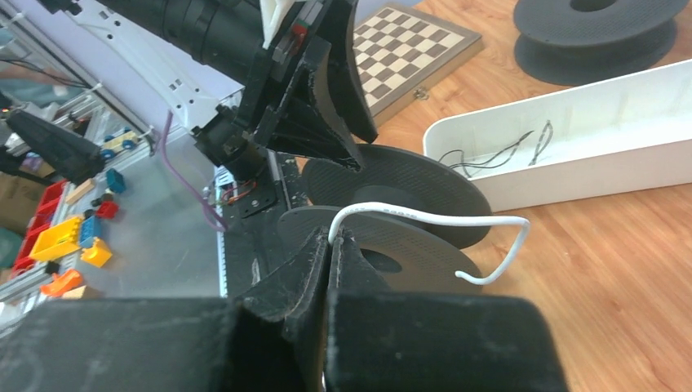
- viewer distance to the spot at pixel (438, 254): 27.6 centimetres
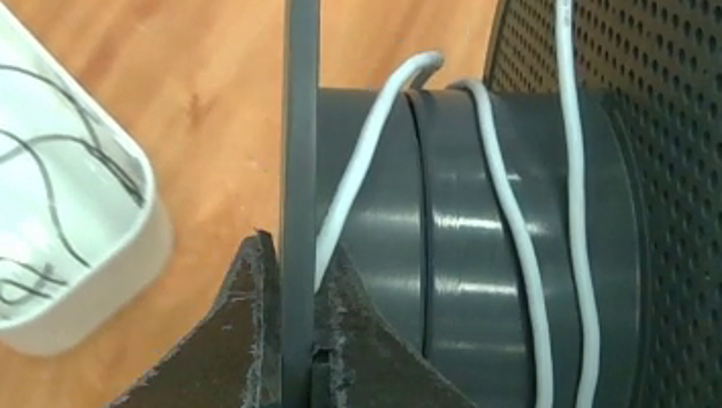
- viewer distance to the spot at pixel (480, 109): 16.7 centimetres
